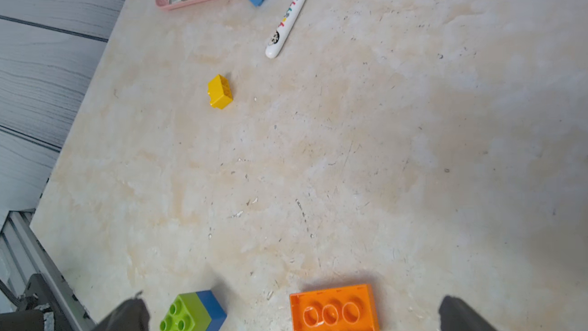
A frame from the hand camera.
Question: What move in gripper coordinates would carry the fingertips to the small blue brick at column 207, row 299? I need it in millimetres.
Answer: 80 mm left, then 164 mm down, then 123 mm forward

